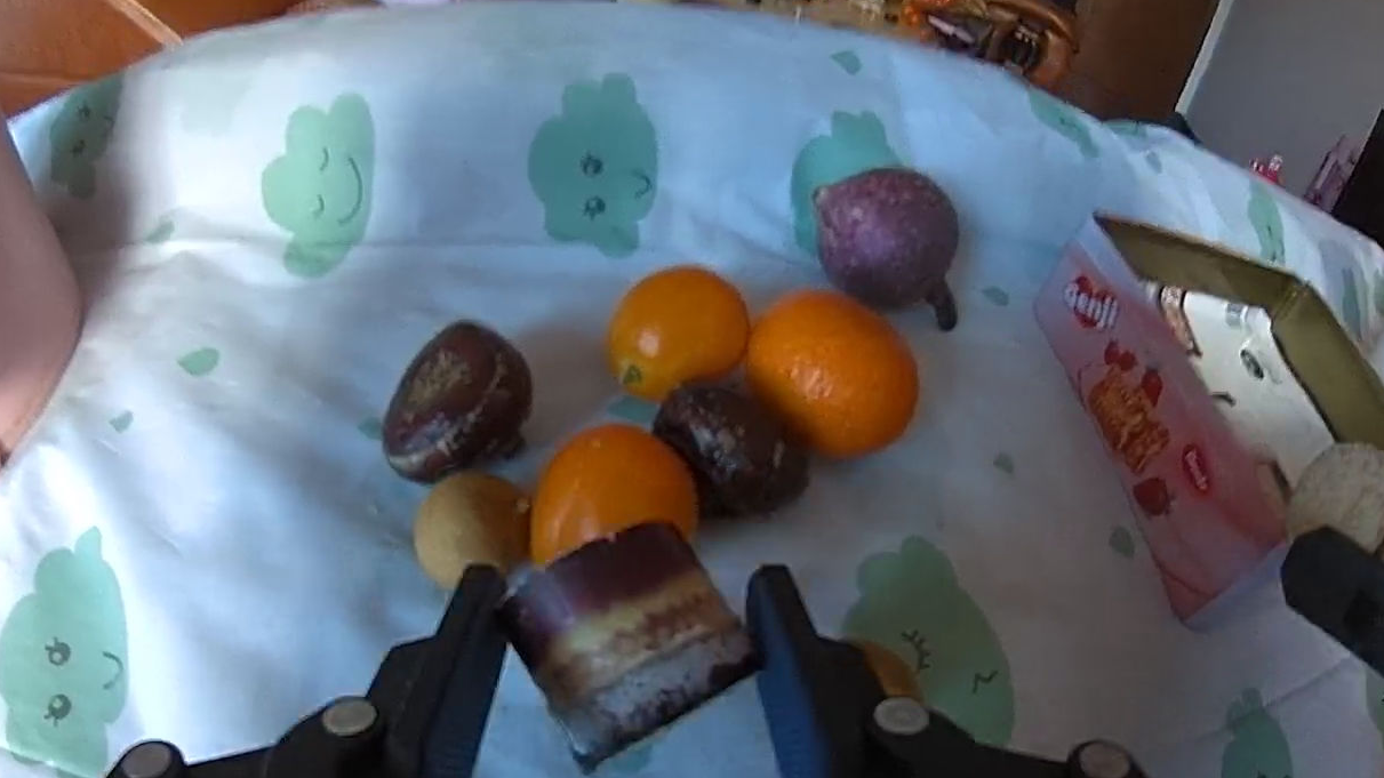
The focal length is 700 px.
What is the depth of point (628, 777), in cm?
12.7
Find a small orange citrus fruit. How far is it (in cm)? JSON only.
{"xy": [826, 362], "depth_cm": 16.3}
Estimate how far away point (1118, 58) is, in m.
3.023
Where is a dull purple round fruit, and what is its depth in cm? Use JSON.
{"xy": [889, 233], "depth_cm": 20.1}
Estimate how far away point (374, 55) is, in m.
0.212
